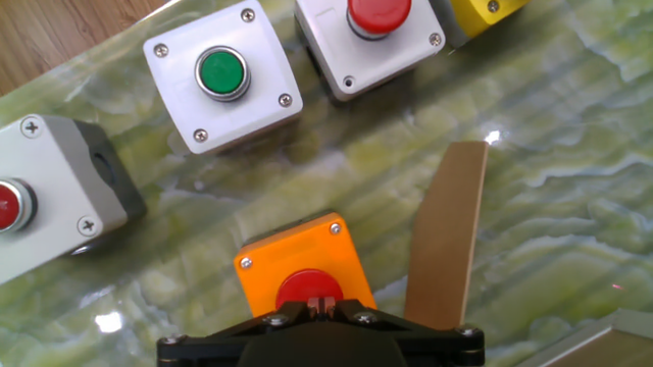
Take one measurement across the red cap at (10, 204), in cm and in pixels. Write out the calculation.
True size ≈ 1.9 cm
Edge pixels: (10, 189), (10, 226)
Size in pixels = 226 - 189 = 37 px
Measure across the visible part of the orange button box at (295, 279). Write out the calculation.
True size ≈ 7.1 cm
Edge pixels: (247, 298), (358, 256)
Size in pixels = sqrt((358 - 247)^2 + (298 - 256)^2) = 119 px
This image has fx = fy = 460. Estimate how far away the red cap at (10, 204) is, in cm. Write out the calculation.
Distance = focal length * true size / size in pixels = 460 * 1.9 / 37 = 23.6 cm
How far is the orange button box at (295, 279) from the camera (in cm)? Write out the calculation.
Distance = focal length * true size / size in pixels = 460 * 7.1 / 119 = 27.4 cm
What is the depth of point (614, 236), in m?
0.361
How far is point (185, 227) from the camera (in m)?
0.336
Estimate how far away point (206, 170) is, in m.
0.336
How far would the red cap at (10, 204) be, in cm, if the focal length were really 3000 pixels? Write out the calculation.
Distance = focal length * true size / size in pixels = 3000 * 1.9 / 37 = 154.1 cm
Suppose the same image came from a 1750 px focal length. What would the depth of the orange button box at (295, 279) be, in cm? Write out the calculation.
Distance = focal length * true size / size in pixels = 1750 * 7.1 / 119 = 104.4 cm
